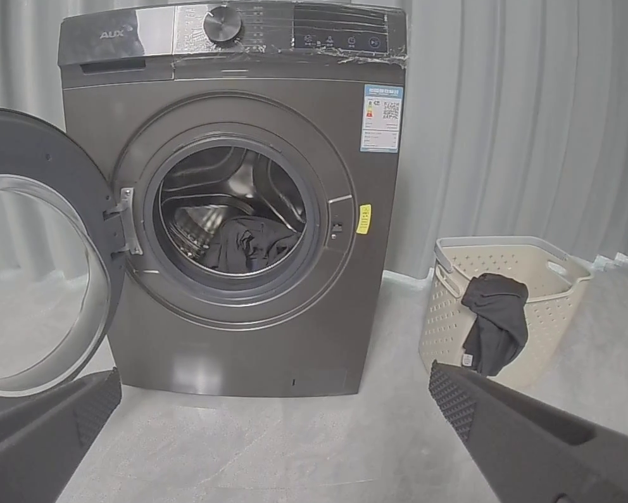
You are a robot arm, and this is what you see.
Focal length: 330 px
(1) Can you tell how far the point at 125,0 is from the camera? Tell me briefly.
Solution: Close to 727 mm.
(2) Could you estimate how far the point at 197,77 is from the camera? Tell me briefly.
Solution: Maybe 443 mm.
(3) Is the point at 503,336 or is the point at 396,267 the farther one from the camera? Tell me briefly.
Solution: The point at 396,267 is further.
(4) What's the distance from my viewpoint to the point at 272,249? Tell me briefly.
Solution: The camera is 730 mm from the point at 272,249.
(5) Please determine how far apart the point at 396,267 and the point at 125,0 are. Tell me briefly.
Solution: approx 1385 mm
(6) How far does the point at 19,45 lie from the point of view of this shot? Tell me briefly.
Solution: 706 mm from the camera.
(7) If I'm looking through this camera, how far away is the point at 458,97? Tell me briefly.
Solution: About 1051 mm.
